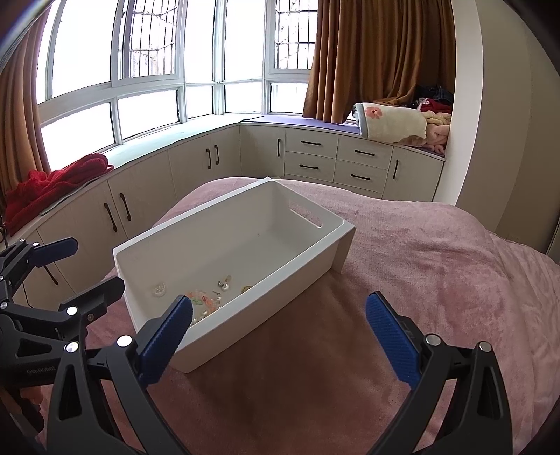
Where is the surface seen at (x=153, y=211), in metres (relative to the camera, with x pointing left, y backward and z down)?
(0.602, -0.899, -0.102)

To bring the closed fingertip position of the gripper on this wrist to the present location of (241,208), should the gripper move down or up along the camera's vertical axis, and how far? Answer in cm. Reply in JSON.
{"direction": "up", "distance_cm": 7.8}

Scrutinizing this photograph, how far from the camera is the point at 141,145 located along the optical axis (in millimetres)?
945

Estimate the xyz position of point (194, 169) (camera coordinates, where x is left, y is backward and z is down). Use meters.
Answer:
(0.482, -1.104, -0.357)

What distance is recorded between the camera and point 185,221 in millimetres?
291

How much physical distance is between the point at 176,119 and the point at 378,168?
66.60 inches

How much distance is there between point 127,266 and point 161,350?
244 millimetres

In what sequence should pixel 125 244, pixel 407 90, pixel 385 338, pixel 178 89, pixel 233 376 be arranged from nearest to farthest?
pixel 385 338
pixel 233 376
pixel 125 244
pixel 407 90
pixel 178 89

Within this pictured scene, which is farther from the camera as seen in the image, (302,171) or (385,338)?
(302,171)

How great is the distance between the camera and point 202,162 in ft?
3.78

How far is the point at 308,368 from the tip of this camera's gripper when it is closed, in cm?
15.7

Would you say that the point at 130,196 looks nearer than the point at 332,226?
No

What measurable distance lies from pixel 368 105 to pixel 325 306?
1296mm

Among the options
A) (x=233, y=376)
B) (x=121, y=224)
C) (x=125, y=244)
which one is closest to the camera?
(x=233, y=376)

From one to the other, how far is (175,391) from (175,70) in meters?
2.02

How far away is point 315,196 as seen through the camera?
49.3 centimetres

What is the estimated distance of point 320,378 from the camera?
0.21 metres

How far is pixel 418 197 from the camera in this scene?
4.048ft

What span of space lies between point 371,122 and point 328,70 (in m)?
0.67

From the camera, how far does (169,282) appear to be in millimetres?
311

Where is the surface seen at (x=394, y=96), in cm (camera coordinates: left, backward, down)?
(-89.7, -125.4, -106.7)

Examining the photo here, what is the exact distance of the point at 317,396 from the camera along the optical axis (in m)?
0.19

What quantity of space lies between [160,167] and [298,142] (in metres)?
0.89

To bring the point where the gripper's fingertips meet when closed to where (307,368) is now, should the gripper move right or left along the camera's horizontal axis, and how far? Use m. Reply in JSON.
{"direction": "right", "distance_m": 0.032}

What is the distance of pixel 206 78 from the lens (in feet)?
5.44

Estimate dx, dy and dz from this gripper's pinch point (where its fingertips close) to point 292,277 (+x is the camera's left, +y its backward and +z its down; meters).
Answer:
(-0.013, -0.113, 0.015)

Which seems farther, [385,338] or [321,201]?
[321,201]
